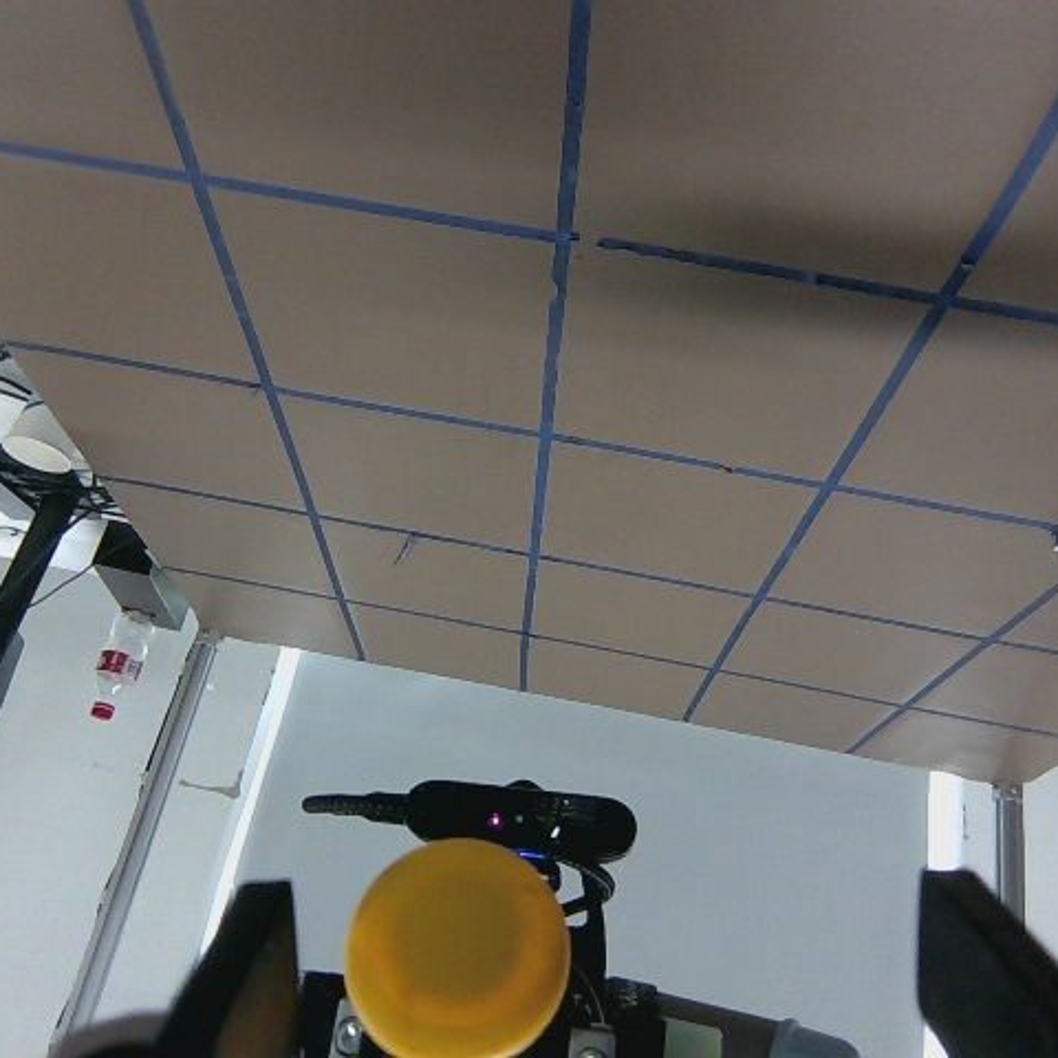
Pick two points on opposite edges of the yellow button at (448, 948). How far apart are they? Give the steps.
True size ≈ 5.8 cm
Endpoints: (347, 948), (569, 948)
Size in the image = 569 − 347 = 222 px
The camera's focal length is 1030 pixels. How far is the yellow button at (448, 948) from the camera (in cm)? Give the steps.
Depth = focal length × true size ÷ size in the image = 1030 × 5.8 ÷ 222 = 26.9 cm
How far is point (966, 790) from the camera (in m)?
1.643
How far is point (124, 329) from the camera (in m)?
0.839
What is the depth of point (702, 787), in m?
1.916
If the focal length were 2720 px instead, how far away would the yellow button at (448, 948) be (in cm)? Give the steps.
Depth = focal length × true size ÷ size in the image = 2720 × 5.8 ÷ 222 = 71.1 cm
